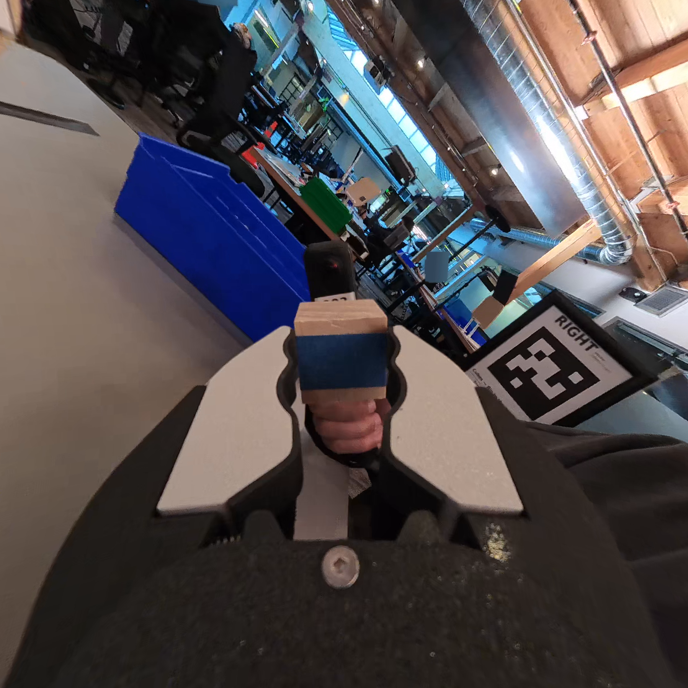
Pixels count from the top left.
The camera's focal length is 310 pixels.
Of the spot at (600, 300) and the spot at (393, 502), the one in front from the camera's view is the spot at (393, 502).
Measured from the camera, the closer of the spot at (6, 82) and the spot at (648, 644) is the spot at (648, 644).
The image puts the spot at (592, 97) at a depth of 3.04 m.
